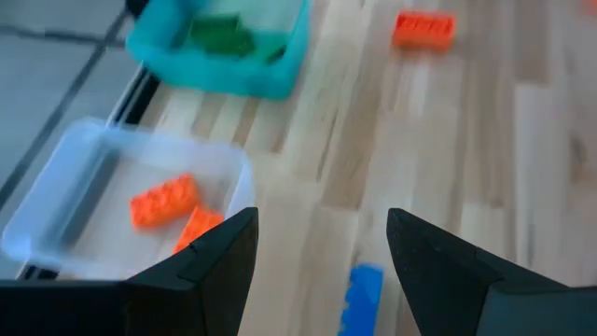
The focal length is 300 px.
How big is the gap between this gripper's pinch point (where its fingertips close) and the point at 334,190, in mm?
187

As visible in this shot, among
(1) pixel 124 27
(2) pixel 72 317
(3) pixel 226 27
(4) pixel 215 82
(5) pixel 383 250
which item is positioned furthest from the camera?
(1) pixel 124 27

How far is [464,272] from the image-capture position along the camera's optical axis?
0.219 ft

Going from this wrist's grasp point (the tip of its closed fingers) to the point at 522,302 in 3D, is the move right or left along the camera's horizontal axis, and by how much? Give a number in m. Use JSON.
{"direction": "right", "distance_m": 0.029}

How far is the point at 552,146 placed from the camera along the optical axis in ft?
0.93

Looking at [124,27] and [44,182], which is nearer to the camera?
[44,182]

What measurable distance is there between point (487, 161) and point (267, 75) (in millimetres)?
230

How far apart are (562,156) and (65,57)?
7.425 feet

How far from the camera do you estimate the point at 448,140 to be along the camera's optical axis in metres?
0.30

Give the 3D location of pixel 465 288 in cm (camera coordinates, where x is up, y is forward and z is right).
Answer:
(-2.6, 6.7, 3.7)

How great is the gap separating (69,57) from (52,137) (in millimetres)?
547

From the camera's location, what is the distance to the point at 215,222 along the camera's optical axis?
0.900 ft

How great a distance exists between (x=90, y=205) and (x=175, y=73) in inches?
6.71

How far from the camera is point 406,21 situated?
342 mm

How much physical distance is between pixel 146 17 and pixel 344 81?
0.24m

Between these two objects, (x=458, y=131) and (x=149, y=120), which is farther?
(x=149, y=120)

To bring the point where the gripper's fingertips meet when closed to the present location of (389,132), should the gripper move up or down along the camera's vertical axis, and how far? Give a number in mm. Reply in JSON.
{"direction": "up", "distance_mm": 59}

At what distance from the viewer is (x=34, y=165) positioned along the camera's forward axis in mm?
1451

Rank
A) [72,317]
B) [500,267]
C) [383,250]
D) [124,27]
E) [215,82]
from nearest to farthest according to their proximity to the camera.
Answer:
[72,317], [500,267], [383,250], [215,82], [124,27]

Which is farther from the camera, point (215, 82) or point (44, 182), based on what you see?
point (215, 82)

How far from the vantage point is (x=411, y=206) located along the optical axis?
0.913 feet

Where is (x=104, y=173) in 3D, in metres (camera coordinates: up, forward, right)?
(-0.003, 0.325, -0.213)

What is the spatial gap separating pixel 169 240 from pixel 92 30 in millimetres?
2084

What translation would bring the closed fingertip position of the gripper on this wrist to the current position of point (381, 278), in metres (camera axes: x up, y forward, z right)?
(-0.063, 0.118, 0.051)

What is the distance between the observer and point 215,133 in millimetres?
340

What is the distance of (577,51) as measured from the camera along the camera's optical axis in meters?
0.32

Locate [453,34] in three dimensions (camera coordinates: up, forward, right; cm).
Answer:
(16.1, 35.3, 18.1)
